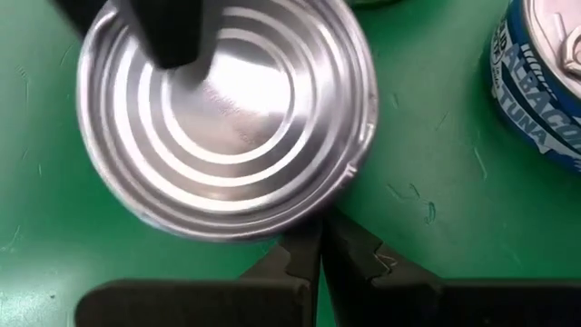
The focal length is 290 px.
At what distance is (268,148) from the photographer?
3.58 inches

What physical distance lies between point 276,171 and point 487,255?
0.223 feet

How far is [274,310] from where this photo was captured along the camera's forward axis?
3.5cm

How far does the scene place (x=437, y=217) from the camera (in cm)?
9.3

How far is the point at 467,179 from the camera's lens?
9.2 cm

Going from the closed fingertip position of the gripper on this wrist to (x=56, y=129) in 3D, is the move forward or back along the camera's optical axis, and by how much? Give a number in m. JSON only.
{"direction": "forward", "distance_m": 0.043}

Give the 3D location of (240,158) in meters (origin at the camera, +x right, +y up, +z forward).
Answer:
(-0.017, 0.002, 0.092)

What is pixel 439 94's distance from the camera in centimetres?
9.9

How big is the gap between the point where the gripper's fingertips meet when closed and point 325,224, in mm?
21

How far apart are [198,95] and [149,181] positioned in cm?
3.2

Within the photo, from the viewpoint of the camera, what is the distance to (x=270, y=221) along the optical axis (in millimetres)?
87

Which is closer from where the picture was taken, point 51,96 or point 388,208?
point 388,208

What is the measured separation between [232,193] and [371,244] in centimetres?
4.4

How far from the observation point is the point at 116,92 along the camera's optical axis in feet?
0.318

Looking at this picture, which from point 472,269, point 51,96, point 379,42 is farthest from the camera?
point 51,96

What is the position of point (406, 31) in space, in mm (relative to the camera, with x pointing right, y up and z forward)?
(42, 49, 107)

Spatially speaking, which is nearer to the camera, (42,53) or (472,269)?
(472,269)

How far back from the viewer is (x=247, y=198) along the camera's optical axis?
0.294 ft

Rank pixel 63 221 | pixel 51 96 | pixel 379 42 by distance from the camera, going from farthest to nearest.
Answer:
pixel 51 96, pixel 63 221, pixel 379 42

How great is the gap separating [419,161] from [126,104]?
99 millimetres

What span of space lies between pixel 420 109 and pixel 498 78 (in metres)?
0.025

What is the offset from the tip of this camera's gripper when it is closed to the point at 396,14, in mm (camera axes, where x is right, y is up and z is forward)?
(29, 76, 1)

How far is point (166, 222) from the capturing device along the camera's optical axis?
0.091 m

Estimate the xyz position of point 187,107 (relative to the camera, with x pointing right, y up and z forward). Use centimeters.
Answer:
(-3.4, 1.9, 9.5)

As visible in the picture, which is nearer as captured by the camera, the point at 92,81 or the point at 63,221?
the point at 92,81

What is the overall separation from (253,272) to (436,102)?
81 mm

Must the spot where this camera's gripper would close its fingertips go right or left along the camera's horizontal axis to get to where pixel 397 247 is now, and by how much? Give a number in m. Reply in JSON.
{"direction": "right", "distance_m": 0.023}
